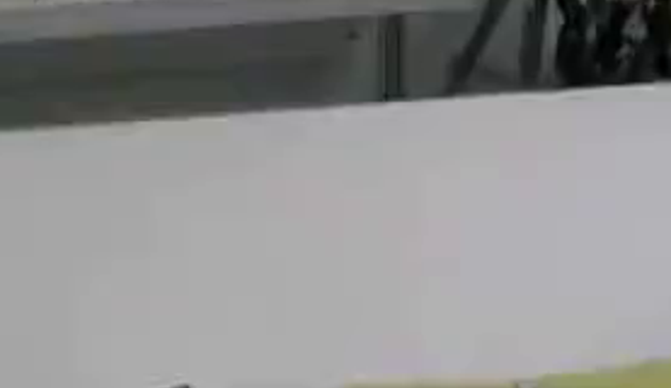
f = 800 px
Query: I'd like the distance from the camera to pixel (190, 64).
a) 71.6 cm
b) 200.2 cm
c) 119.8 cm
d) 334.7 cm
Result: c
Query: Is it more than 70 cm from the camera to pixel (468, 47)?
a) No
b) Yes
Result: b
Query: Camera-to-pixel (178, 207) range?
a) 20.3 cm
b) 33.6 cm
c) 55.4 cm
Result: b
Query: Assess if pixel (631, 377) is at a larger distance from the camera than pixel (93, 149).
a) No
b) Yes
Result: a
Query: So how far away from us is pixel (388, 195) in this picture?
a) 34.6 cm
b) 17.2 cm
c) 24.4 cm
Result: a
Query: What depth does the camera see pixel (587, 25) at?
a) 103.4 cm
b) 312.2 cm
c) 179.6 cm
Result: a
